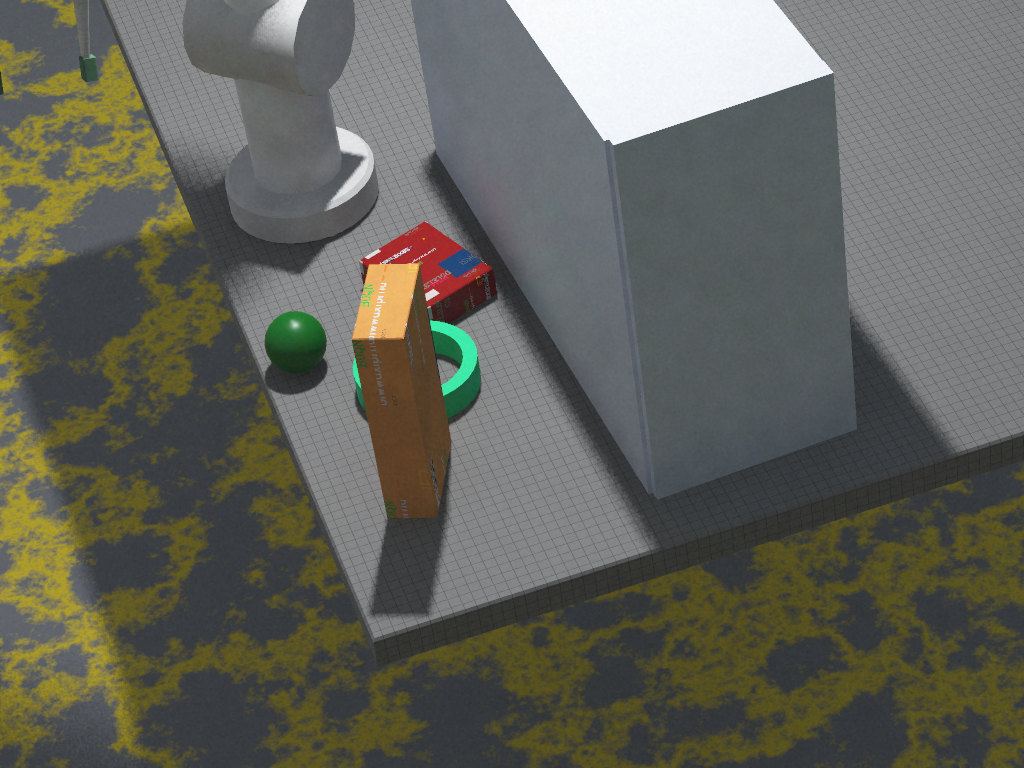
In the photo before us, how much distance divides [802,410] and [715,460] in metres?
0.075

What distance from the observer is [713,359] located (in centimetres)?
237.9

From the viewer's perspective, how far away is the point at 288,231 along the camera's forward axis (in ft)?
8.904

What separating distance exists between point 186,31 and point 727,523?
0.614 m

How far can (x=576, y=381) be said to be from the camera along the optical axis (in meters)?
2.556

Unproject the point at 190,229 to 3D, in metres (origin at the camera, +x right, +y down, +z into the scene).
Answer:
(-0.384, -0.185, 3.893)

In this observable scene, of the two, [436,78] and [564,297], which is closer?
[564,297]

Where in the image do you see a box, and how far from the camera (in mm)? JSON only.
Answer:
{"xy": [441, 270], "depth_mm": 2634}

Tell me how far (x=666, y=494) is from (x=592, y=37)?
357mm

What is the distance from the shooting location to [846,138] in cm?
274.6

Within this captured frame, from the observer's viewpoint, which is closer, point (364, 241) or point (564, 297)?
point (564, 297)

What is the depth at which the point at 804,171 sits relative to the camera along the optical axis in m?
2.301

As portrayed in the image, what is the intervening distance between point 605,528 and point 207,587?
1081 millimetres

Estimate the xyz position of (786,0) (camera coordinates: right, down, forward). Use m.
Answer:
(0.245, -0.342, 2.905)

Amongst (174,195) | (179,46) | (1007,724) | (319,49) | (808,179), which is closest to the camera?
(808,179)

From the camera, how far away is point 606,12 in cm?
234.2

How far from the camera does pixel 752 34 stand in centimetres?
230.1

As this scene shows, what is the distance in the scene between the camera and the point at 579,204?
7.739 ft
